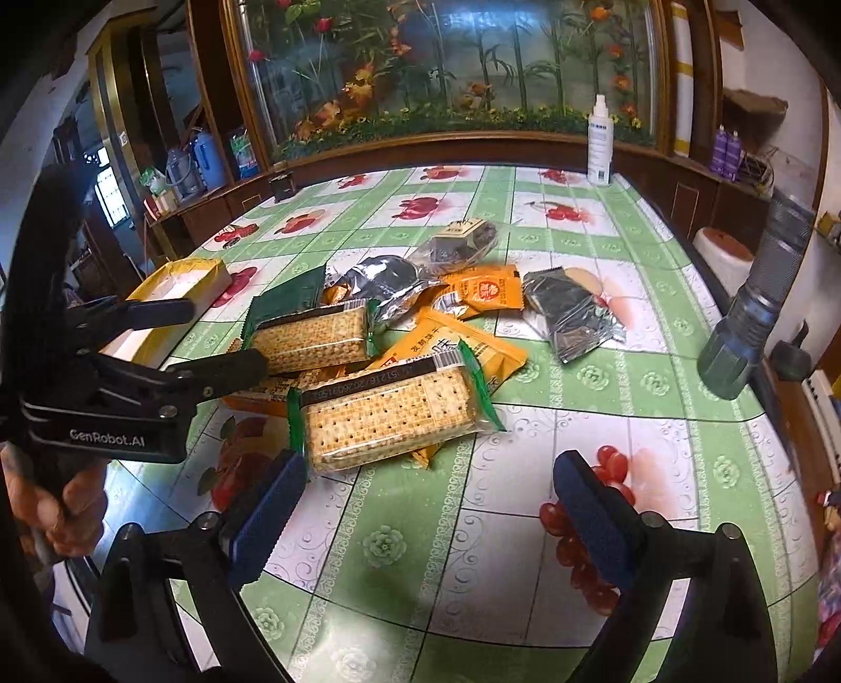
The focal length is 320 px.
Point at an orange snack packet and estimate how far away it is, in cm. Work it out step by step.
Location: (477, 290)
Edge pixels: (425, 300), (521, 283)
Span in the image = √((521 - 425)² + (300 - 283)²) = 97 px
Actual span ≈ 7.7 cm
Distance from the camera = focal length · actual span / span in the image = 320 · 7.7 / 97 = 25.4 cm
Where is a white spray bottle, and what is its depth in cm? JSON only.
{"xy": [600, 134], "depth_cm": 38.3}
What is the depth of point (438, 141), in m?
1.046
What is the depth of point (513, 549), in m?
0.134
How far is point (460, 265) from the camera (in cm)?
24.8
